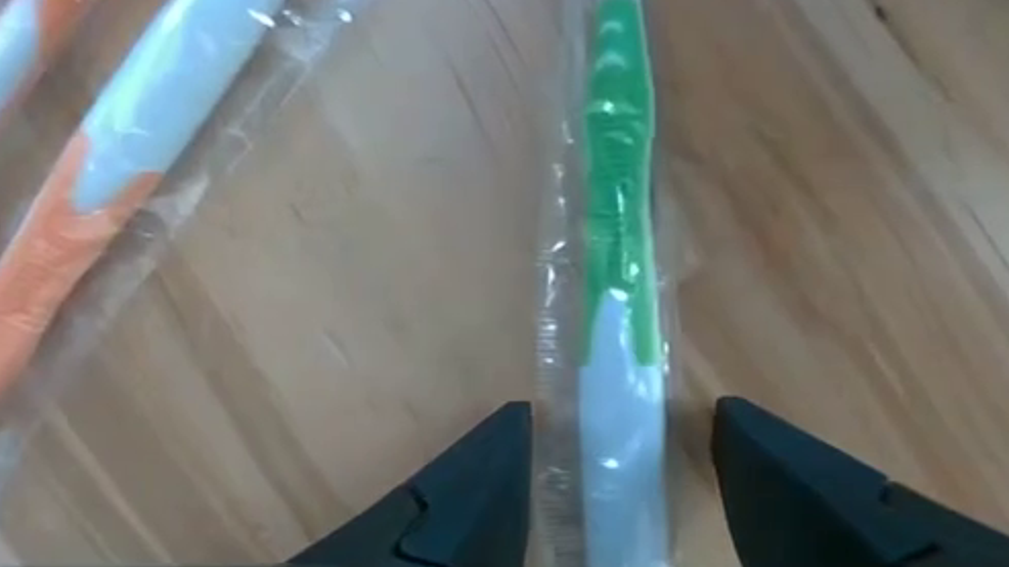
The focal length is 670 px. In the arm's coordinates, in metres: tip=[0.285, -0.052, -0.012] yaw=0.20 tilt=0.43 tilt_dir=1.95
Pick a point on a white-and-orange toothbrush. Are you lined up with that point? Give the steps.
White-and-orange toothbrush: at (183, 64)
Where the gripper would land: (636, 421)
Error right in the image: about -0.075 m
Error up in the image: about 0.059 m
Image right, in the arm's axes = (cos(yaw), sin(yaw)) = (cos(0.20), sin(0.20)) = (0.980, 0.199)
Image up, in the arm's axes = (-sin(yaw), cos(yaw)) = (-0.199, 0.980)
Move = error right * image right + error up * image up = -0.075 * (0.980, 0.199) + 0.059 * (-0.199, 0.980) = (-0.085, 0.043) m
Goal = tip + move = (0.285, -0.052) + (-0.085, 0.043) = (0.200, -0.009) m
Length of the move = sqrt((-0.085)^2 + 0.043^2) = 0.095 m
Lined up (within 0.02 m)? 0.095 >= 0.02, so no
